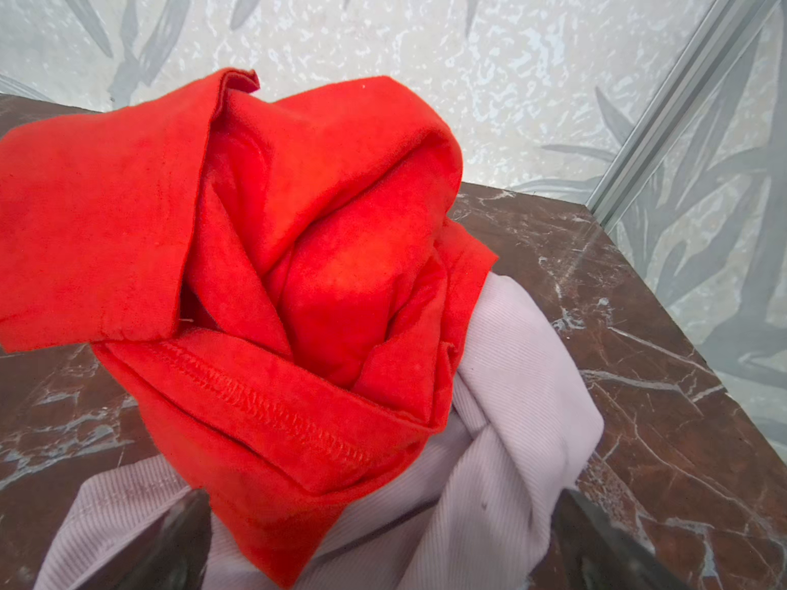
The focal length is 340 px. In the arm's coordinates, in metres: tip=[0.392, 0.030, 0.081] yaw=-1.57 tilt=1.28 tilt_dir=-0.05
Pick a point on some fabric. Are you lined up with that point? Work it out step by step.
Fabric: at (440, 542)
Spot straight below the gripper: (348, 564)
Offset right in the picture ≈ 0.033 m
Offset up in the picture ≈ 0.004 m
Picture right, in the arm's axes = (cos(yaw), sin(yaw)) = (cos(-1.57), sin(-1.57)) = (0.001, -1.000)
Picture up, in the arm's axes = (-sin(yaw), cos(yaw)) = (1.000, 0.001)
Move = offset right × picture right + offset up × picture up = 0.033 × (0.001, -1.000) + 0.004 × (1.000, 0.001) = (0.004, -0.033) m
Target = tip + move = (0.392, 0.030) + (0.004, -0.033) = (0.396, -0.003) m
Length of the move = √(0.004² + (-0.033)²) = 0.033 m
Lined up (within 0.02 m)? 0.033 ≥ 0.02, so no
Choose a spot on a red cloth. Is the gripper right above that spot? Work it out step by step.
Red cloth: at (226, 234)
Spot straight below the gripper: (348, 564)
Offset right in the picture ≈ -0.058 m
Offset up in the picture ≈ 0.072 m
Picture right, in the arm's axes = (cos(yaw), sin(yaw)) = (cos(-1.57), sin(-1.57)) = (0.001, -1.000)
Picture up, in the arm's axes = (-sin(yaw), cos(yaw)) = (1.000, 0.001)
Move = offset right × picture right + offset up × picture up = -0.058 × (0.001, -1.000) + 0.072 × (1.000, 0.001) = (0.072, 0.058) m
Target = tip + move = (0.392, 0.030) + (0.072, 0.058) = (0.464, 0.088) m
Length of the move = √(0.072² + 0.058²) = 0.092 m
Lined up (within 0.02 m)? 0.092 ≥ 0.02, so no
